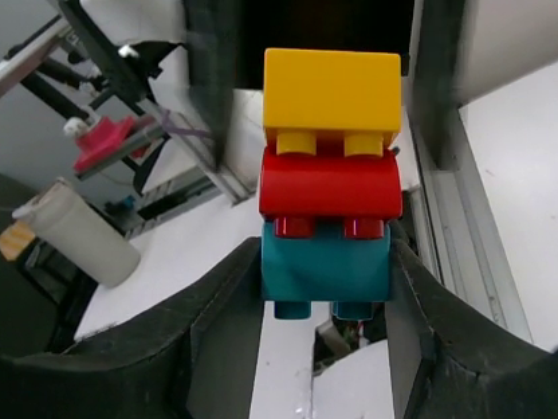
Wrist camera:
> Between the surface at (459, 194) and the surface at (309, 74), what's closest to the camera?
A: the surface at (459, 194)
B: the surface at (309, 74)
B
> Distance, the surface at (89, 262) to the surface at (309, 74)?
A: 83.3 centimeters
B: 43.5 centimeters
A
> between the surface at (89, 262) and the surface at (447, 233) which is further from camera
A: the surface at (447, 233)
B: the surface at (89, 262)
B
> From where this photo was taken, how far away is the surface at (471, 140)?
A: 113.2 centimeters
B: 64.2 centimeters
B
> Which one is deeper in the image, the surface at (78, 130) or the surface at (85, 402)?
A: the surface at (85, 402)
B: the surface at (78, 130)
B
